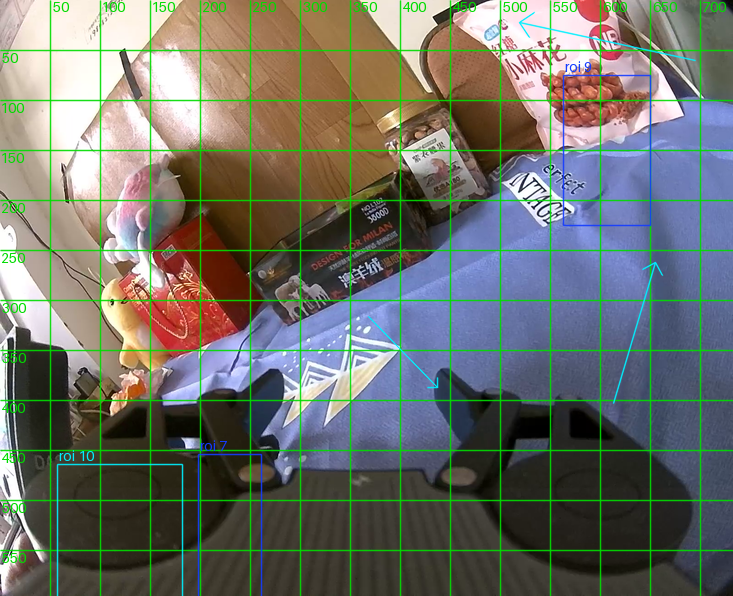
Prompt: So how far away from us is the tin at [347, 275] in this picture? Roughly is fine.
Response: 373 millimeters.

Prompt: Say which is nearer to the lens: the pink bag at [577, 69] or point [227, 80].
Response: The pink bag at [577, 69].

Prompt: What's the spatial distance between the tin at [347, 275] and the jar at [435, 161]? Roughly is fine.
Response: 173 millimeters.

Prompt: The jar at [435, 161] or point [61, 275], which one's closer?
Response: The jar at [435, 161].

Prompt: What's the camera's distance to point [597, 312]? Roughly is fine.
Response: 151 millimeters.

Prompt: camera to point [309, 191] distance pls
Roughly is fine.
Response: 531 millimeters.

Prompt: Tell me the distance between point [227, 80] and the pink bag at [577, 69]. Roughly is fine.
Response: 489 millimeters.

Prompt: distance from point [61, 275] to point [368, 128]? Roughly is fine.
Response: 826 millimeters.

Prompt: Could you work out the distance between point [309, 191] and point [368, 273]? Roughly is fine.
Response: 235 millimeters.

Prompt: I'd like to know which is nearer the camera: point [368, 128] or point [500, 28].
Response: Point [500, 28].

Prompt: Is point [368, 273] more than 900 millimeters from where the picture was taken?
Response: No.

